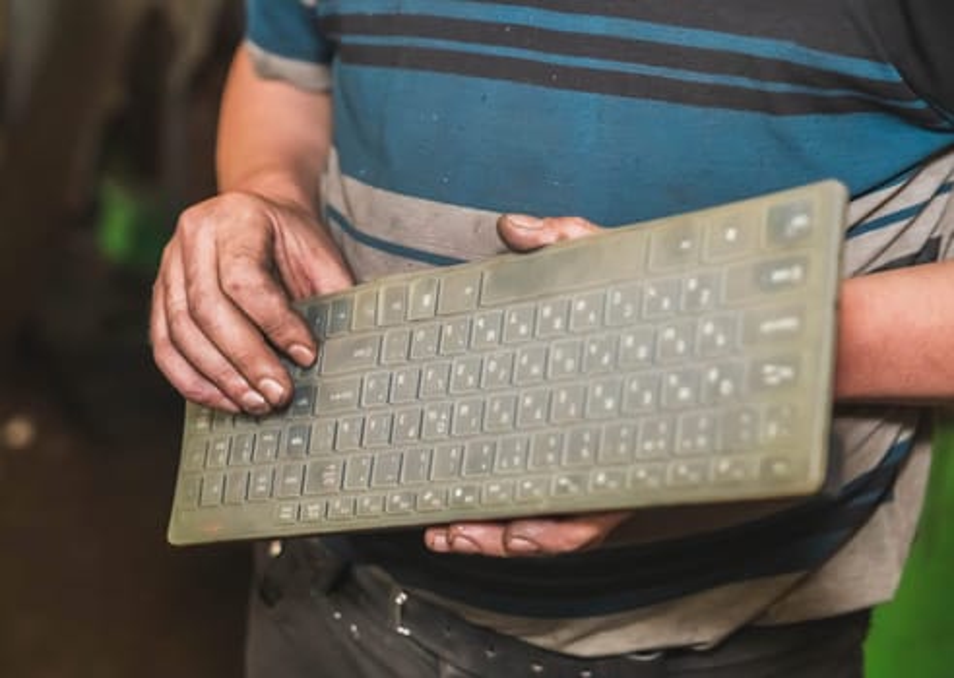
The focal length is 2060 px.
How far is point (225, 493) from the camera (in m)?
1.183
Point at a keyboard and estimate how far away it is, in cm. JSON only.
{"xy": [547, 384], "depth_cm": 102.5}
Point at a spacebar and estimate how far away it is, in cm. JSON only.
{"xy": [565, 268], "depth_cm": 102.9}
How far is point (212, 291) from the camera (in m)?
1.166
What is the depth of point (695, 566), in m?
1.178
